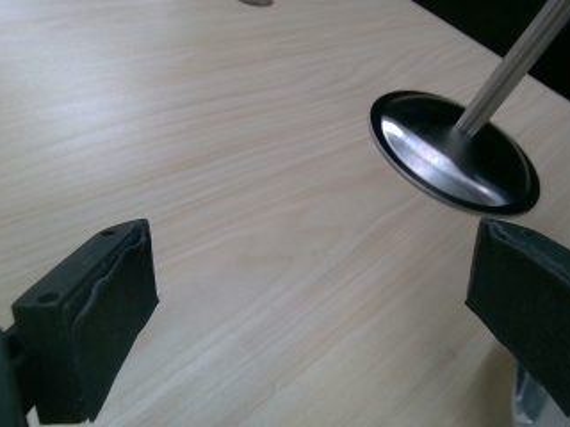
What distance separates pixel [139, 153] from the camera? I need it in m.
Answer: 0.229 meters
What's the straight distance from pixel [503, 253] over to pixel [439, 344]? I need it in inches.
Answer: 5.5 inches
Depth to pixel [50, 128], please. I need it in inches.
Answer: 8.8 inches
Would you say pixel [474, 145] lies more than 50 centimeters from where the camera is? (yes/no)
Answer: no
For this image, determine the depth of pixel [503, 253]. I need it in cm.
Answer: 7.7 centimeters
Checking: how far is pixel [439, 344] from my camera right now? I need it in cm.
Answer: 19.9 centimeters
